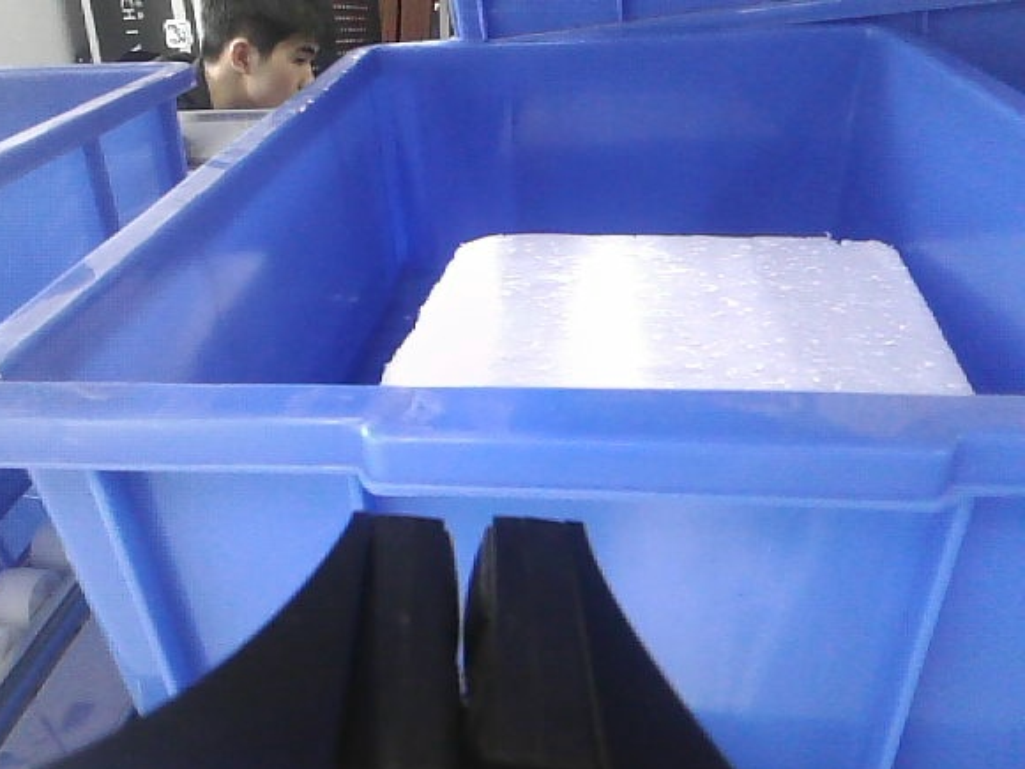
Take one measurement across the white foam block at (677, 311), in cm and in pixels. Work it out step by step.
Actual span ≈ 23.7 cm
Endpoints: (422, 307), (933, 316)
Span in pixels = sqrt((933 - 422)^2 + (316 - 307)^2) = 511 px
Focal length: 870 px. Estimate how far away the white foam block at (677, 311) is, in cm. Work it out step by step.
Depth = focal length * actual span / span in pixels = 870 * 23.7 / 511 = 40.4 cm
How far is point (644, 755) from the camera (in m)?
0.076
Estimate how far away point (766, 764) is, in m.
0.248
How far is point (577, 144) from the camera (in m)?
0.609
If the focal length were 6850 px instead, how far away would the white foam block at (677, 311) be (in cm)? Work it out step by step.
Depth = focal length * actual span / span in pixels = 6850 * 23.7 / 511 = 317.7 cm
